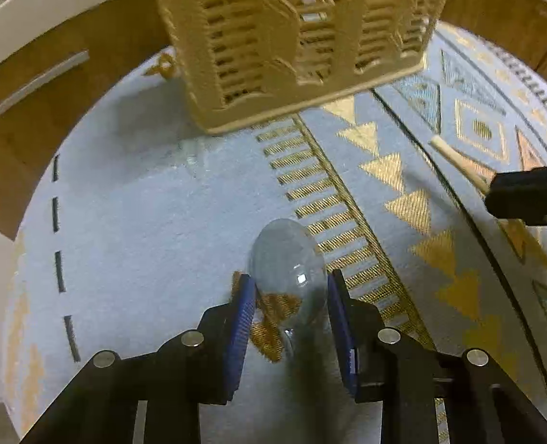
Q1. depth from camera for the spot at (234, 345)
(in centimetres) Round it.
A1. Approximately 9cm.

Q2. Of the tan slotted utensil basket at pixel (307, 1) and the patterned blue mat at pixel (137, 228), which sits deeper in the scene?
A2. I think the patterned blue mat.

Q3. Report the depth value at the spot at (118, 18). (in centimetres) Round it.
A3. 19cm, roughly.

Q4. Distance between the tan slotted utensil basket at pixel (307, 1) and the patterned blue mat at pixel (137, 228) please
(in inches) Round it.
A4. ~6in

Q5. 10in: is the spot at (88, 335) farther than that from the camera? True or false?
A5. false

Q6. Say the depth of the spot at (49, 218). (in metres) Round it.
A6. The spot at (49, 218) sits about 0.16m away.

